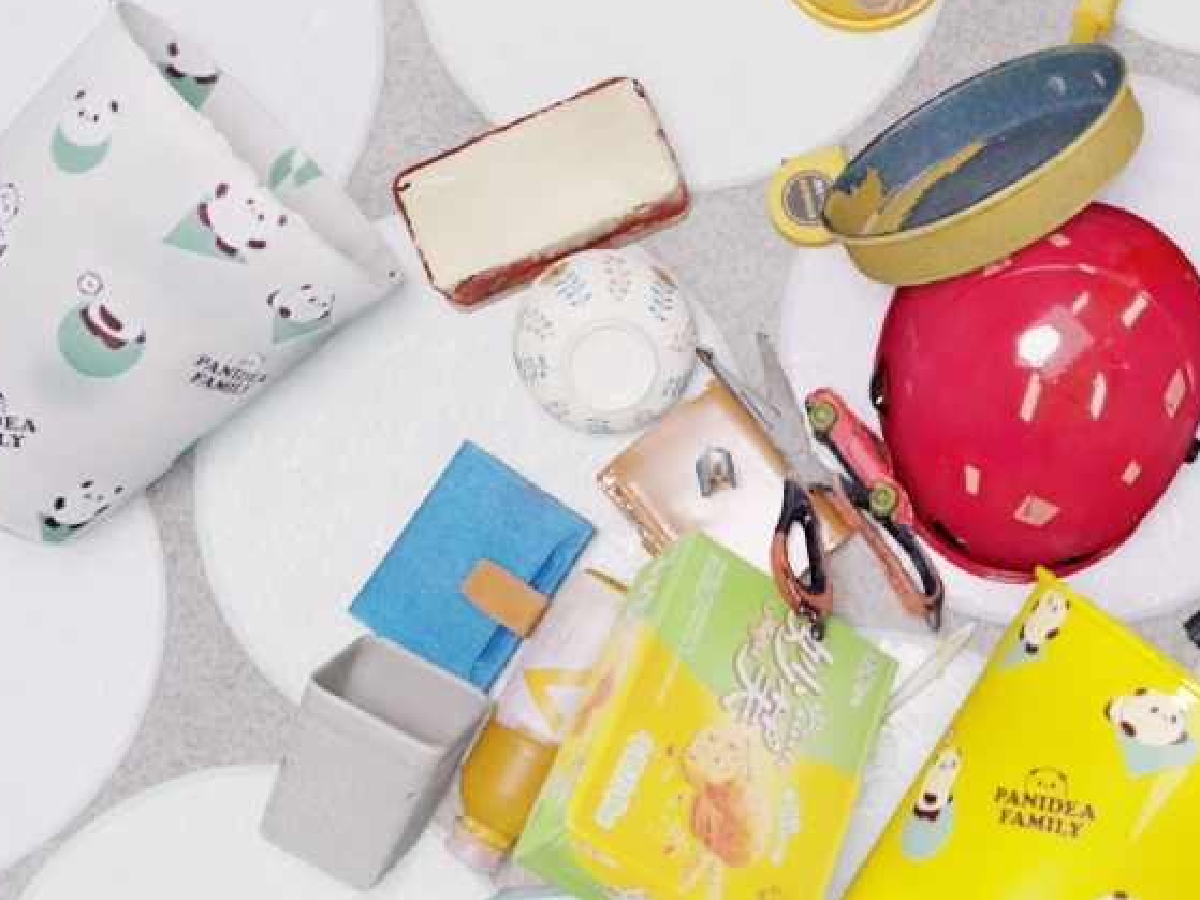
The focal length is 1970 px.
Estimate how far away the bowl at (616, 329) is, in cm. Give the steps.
Edge pixels: (513, 340), (698, 340)
True size ≈ 11.2 cm
Size in pixels = 698 - 513 = 185 px
Depth = focal length × true size / size in pixels = 1970 × 11.2 / 185 = 119.3 cm
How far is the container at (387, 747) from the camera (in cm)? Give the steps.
Edge pixels: (417, 655), (306, 863)
True size ≈ 14.0 cm
Size in pixels = √((417 - 306)² + (863 - 655)²) = 236 px
Depth = focal length × true size / size in pixels = 1970 × 14.0 / 236 = 116.9 cm
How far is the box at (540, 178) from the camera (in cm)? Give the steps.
Edge pixels: (414, 251), (668, 140)
True size ≈ 17.0 cm
Size in pixels = √((668 - 414)² + (251 - 140)²) = 277 px
Depth = focal length × true size / size in pixels = 1970 × 17.0 / 277 = 120.9 cm
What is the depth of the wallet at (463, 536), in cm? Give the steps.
Edge pixels: (531, 483), (415, 654)
True size ≈ 12.7 cm
Size in pixels = √((531 - 415)² + (654 - 483)²) = 207 px
Depth = focal length × true size / size in pixels = 1970 × 12.7 / 207 = 120.9 cm
